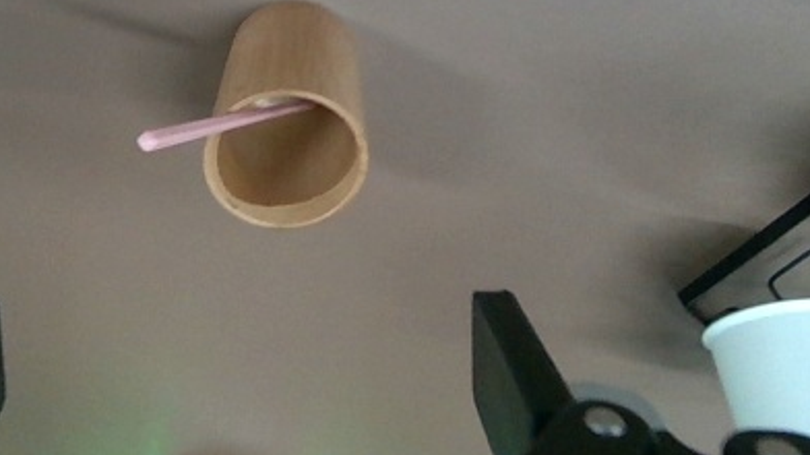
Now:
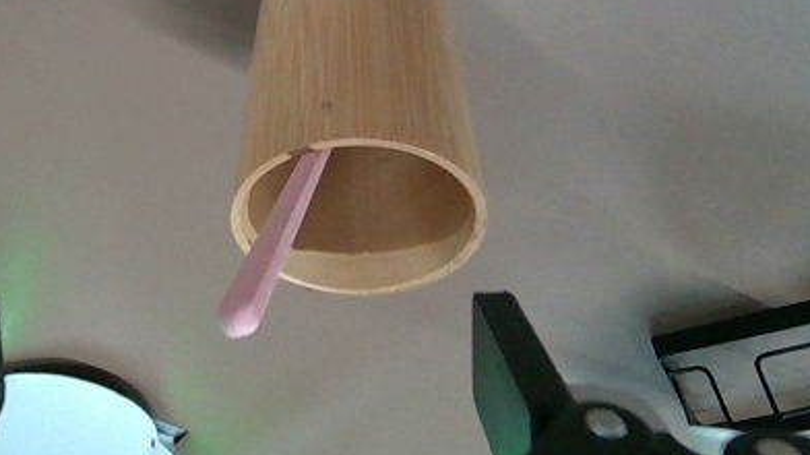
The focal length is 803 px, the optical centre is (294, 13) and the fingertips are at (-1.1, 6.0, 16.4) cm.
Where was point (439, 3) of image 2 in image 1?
[328, 27]
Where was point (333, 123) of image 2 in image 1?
[242, 94]
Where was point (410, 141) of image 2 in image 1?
[286, 88]
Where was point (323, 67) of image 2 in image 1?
[241, 74]
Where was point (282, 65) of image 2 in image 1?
[225, 87]
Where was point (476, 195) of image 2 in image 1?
[343, 115]
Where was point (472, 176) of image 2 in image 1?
[341, 105]
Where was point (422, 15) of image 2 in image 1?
[312, 37]
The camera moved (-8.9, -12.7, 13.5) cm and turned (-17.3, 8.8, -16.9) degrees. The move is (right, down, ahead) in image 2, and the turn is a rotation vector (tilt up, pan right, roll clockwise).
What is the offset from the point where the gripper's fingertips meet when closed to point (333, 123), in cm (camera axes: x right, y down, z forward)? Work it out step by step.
Match in image 1: (242, 94)
Lens distortion: small
Without the rotation = (242, 94) rotated by (17.3, -8.8, 16.9) degrees = (129, -187)
Shift in y = -187 - 123 = -310 px
Pixels from centre = -187 - 13 = -200 px
Depth = (focal length * move down - pixels from centre * move ahead) / shift = (803 * (-12.7) - (-200) * 13.5) / (-310) = (-10198.1 - (-2700)) / (-310) = -7498.1 / (-310) = 24.2 cm
Right of the camera = (x - centre x) * depth / focal length = (333 - 294) * 24.2 / 803 = 1.2 cm
Down from the camera = (y - centre y) * depth / focal length = (123 - 13) * 24.2 / 803 = 3.3 cm
From the fingertips = (right, down, depth) - fingertips = (1.2, 3.3, 24.2) - (-1.1, 6.0, 16.4) = (2.3, -2.7, 7.8) cm
If I closed now, would that point be between the fingertips? no
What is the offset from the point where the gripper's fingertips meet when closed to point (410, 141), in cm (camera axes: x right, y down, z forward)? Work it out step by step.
Match in image 1: (286, 88)
Lens distortion: small
Without the rotation = (286, 88) rotated by (17.3, -8.8, 16.9) degrees = (175, -179)
Shift in y = -179 - 141 = -320 px
Pixels from centre = -179 - 13 = -192 px
Depth = (focal length * move down - pixels from centre * move ahead) / shift = (803 * (-12.7) - (-192) * 13.5) / (-320) = (-10198.1 - (-2592)) / (-320) = -7606.1 / (-320) = 23.8 cm
Right of the camera = (x - centre x) * depth / focal length = (410 - 294) * 23.8 / 803 = 3.4 cm
Down from the camera = (y - centre y) * depth / focal length = (141 - 13) * 23.8 / 803 = 3.8 cm
From the fingertips = (right, down, depth) - fingertips = (3.4, 3.8, 23.8) - (-1.1, 6.0, 16.4) = (4.5, -2.2, 7.4) cm
If I closed now, would that point be between the fingertips? no
